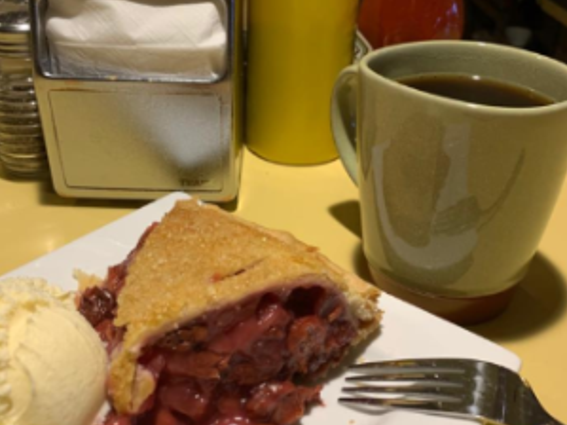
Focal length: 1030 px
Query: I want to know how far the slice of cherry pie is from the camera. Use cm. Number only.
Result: 42.4
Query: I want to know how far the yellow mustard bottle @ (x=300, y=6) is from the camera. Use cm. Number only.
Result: 58.4
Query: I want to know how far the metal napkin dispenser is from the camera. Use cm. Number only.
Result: 53.0
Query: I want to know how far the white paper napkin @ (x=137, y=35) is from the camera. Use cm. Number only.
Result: 52.6
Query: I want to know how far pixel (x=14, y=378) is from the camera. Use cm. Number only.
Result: 38.5
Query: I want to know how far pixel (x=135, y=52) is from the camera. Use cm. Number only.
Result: 53.0
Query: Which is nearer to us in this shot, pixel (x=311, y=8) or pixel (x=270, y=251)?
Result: pixel (x=270, y=251)
